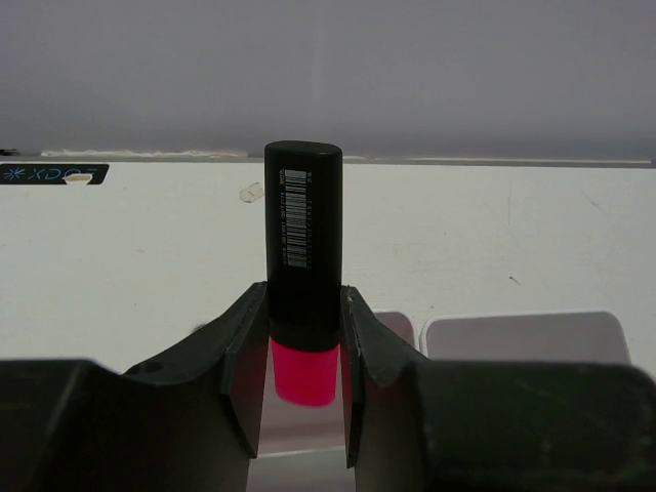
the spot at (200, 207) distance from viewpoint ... 40.0 centimeters.
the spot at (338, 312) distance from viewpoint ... 13.9 centimeters.
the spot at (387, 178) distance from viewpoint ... 45.1 centimeters.
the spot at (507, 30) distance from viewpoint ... 40.3 centimeters.
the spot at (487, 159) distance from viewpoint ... 52.2 centimeters.
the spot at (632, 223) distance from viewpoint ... 43.0 centimeters.
